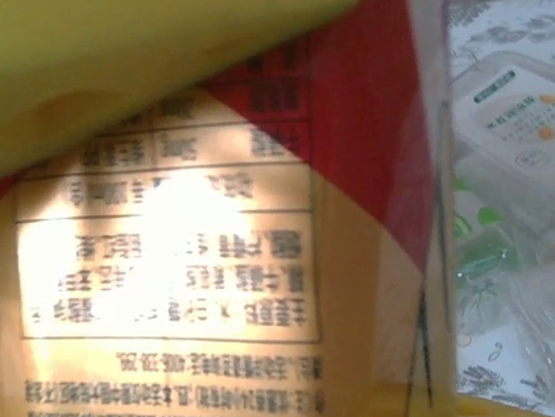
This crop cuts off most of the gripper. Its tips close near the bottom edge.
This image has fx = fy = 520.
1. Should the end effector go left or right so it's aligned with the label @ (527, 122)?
Right.
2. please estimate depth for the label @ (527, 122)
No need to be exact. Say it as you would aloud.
Twelve inches.
